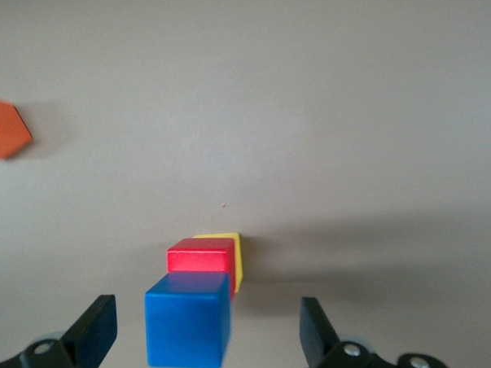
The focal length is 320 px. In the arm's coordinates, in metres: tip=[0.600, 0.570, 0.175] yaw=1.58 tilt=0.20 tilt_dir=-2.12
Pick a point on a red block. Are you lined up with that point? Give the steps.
Red block: pixel (209, 255)
Where the gripper would land: (249, 245)
Offset right in the image ≈ -0.019 m
Offset up in the image ≈ 0.010 m (measured in the arm's xy plane; from this camera angle, the point appears below the landing spot)
Image right, in the arm's axes = (cos(yaw), sin(yaw)) = (cos(1.58), sin(1.58)) = (-0.009, 1.000)
Image up, in the arm's axes = (-sin(yaw), cos(yaw)) = (-1.000, -0.009)
Move = offset right × image right + offset up × image up = -0.019 × (-0.009, 1.000) + 0.010 × (-1.000, -0.009) = (-0.010, -0.019) m
Target = tip + move = (0.600, 0.570) + (-0.010, -0.019) = (0.590, 0.551) m
Distance to move = √((-0.010)² + (-0.019)²) = 0.021 m
Lined up (within 0.02 m)? 0.021 ≥ 0.02, so no
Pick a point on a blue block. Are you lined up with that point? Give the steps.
Blue block: pixel (187, 305)
Where the gripper would land: (249, 245)
Offset right in the image ≈ -0.023 m
Offset up in the image ≈ -0.013 m
Image right, in the arm's axes = (cos(yaw), sin(yaw)) = (cos(1.58), sin(1.58)) = (-0.009, 1.000)
Image up, in the arm's axes = (-sin(yaw), cos(yaw)) = (-1.000, -0.009)
Move = offset right × image right + offset up × image up = -0.023 × (-0.009, 1.000) + (-0.013) × (-1.000, -0.009) = (0.013, -0.023) m
Target = tip + move = (0.600, 0.570) + (0.013, -0.023) = (0.613, 0.547) m
Distance to move = √(0.013² + (-0.023)²) = 0.026 m
Lined up (within 0.02 m)? 0.026 ≥ 0.02, so no
